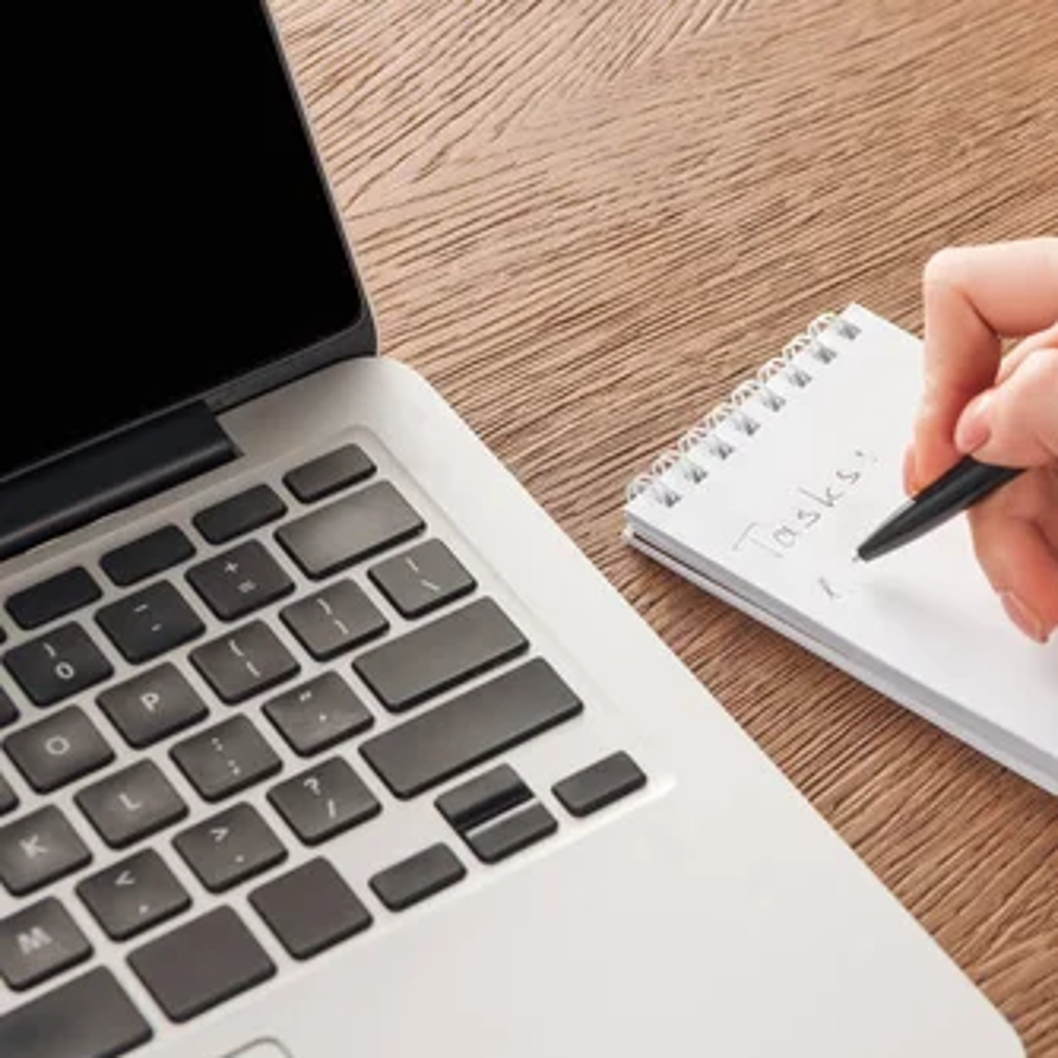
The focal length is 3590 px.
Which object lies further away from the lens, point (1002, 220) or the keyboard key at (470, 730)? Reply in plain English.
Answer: It's point (1002, 220).
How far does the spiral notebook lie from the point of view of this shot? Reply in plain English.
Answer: Approximately 67.7 centimeters.
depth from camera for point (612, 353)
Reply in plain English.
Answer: Close to 72.5 centimeters.
